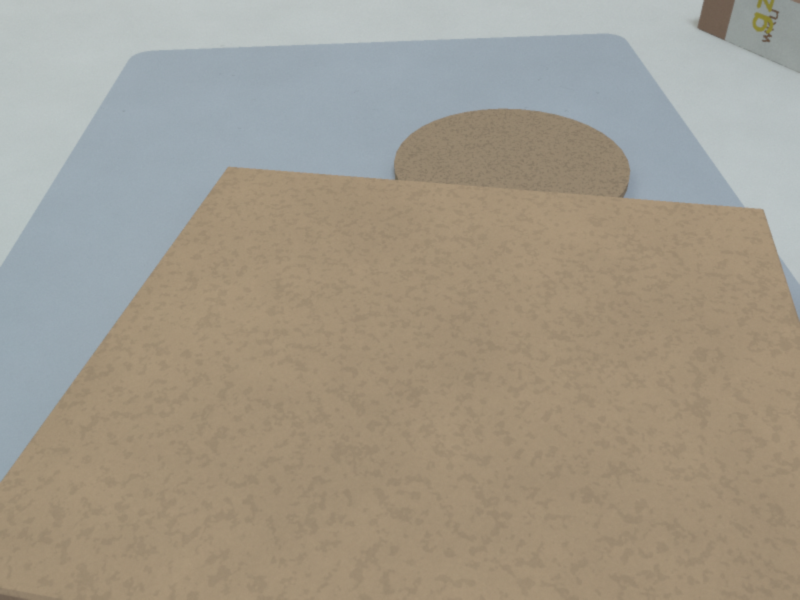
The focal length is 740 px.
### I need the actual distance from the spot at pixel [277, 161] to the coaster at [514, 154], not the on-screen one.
9.3 centimetres

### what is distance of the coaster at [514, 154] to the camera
28.6 centimetres

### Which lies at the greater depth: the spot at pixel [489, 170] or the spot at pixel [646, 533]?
the spot at pixel [489, 170]

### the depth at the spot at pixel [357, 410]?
16.5 centimetres

